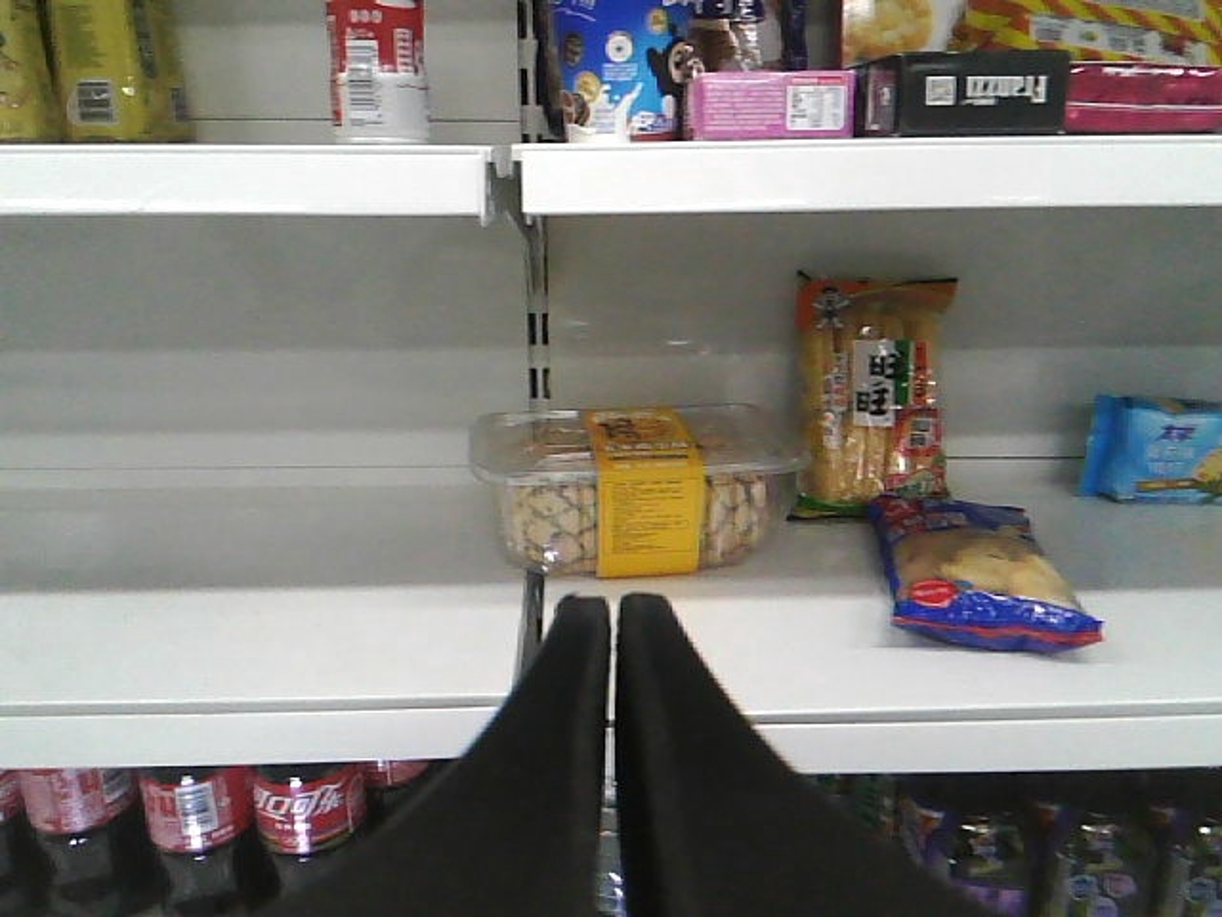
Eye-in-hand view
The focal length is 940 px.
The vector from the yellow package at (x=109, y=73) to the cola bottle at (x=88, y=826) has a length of 53.4 cm.
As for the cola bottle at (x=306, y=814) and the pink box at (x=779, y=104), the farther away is the cola bottle.
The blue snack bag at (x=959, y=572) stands 3.9 cm high.
